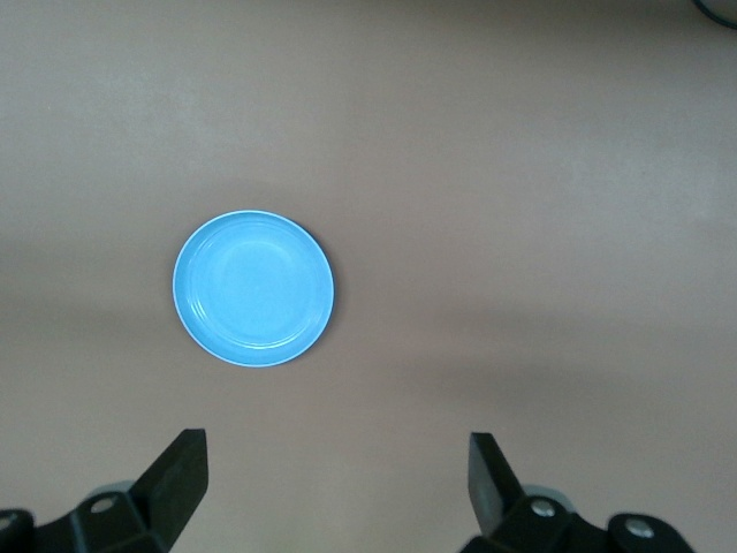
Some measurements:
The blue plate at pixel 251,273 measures 0.199m across.
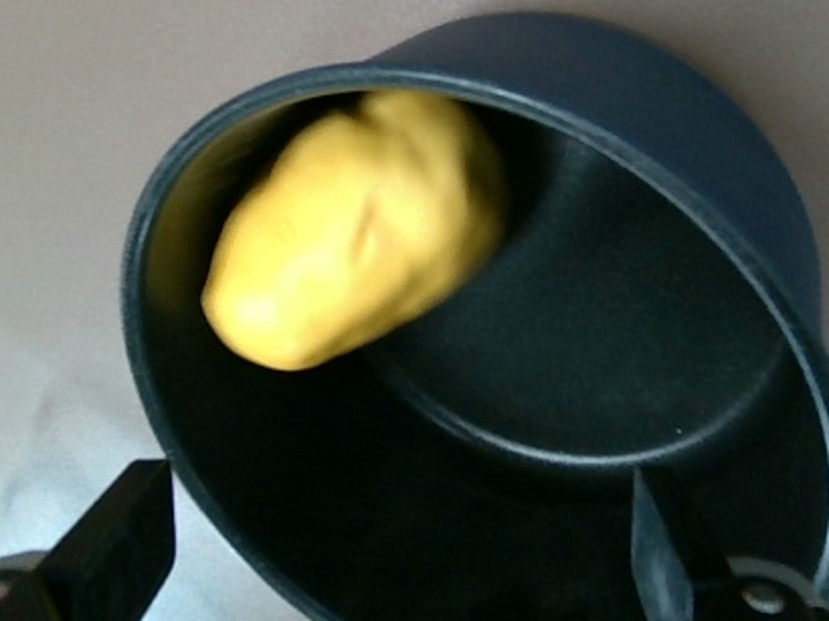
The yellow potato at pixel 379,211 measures 0.053m across.
